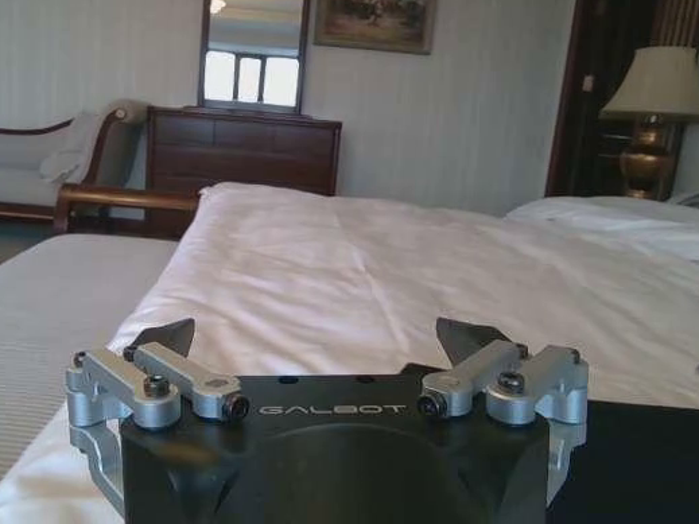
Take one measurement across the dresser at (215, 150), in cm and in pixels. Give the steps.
Real size ≈ 112.8 cm
Edge pixels: (148, 149), (337, 152)
Size in pixels = √((337 − 148)² + (152 − 149)²) = 189 px
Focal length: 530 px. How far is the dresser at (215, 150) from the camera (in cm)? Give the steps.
Distance = focal length × real size / size in pixels = 530 × 112.8 / 189 = 316.3 cm
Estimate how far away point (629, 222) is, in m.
1.374
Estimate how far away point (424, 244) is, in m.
1.054
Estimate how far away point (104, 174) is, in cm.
302.2
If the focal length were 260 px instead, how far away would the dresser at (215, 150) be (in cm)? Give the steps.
Distance = focal length × real size / size in pixels = 260 × 112.8 / 189 = 155.2 cm
